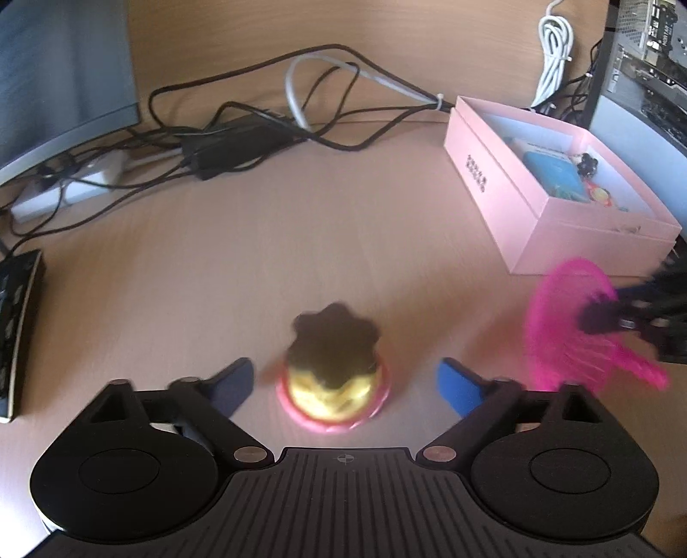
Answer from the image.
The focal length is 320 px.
(1) Estimate the true distance between the spot at pixel [348, 263] and the open pink box at [537, 206]. Measure in inches. No need to be exact.
Solution: about 5in
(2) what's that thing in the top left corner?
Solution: It's part of a dark screen, likely a monitor.
(3) For this image, is the yellow toy pudding at [333, 378] less than 7.6in away from the camera? (yes/no)
Solution: yes
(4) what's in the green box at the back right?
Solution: The box is pink, not green.
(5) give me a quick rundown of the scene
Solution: A black two-fingered gripper is over a wooden desk, with a small yellow and brown toy between its fingers. A bright pink mesh object and an open pink box are on the right, near another dark gripper-like part. Black and white cables run along the back, with part of a screen at the top left.
(6) I'd like the distance from the camera to the blue packet at [552, 170]. Measure in inches. No need to be exact.
Solution: about 9in
